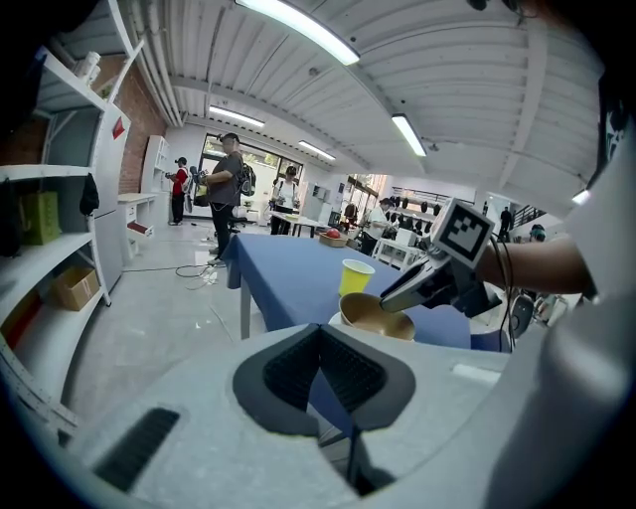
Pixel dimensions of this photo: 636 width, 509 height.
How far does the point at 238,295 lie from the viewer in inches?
54.21

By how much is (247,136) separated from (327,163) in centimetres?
303.6

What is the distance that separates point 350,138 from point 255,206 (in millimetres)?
3594

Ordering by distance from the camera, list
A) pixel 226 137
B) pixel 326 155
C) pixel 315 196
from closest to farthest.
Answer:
1. pixel 226 137
2. pixel 326 155
3. pixel 315 196

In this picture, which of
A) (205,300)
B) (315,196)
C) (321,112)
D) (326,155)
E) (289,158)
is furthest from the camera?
(315,196)

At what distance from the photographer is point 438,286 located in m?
0.175

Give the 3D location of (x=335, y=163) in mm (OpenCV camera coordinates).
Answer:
(635, -3268, 5153)

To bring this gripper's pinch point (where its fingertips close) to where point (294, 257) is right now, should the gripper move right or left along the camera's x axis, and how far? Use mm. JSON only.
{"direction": "left", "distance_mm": 90}

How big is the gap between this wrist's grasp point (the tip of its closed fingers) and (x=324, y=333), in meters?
0.014

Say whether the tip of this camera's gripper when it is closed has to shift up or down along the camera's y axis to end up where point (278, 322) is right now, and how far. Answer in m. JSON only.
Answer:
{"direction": "down", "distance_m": 0.085}

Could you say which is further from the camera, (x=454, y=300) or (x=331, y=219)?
(x=331, y=219)

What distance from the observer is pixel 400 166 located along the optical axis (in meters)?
3.825

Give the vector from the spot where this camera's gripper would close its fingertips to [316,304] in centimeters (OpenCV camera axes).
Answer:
(-1.2, 5.2, 17.3)

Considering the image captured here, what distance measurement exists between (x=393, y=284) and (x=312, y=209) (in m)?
5.677

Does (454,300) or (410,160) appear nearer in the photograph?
(454,300)

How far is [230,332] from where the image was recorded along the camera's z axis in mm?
960

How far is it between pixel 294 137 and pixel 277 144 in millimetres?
811

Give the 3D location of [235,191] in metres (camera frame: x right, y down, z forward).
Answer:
(-1.009, -0.717, 1.614)

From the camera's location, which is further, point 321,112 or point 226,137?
point 321,112

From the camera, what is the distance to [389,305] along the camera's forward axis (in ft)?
0.712

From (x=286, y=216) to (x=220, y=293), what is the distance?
121.4 cm

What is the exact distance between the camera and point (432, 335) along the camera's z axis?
24.9 cm

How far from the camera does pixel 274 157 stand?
4.563 meters

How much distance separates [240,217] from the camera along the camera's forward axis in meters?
2.883

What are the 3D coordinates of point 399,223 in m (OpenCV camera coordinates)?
(2.076, -0.698, 3.520)

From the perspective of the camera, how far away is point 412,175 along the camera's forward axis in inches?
147.31

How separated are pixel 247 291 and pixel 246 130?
16.933 feet
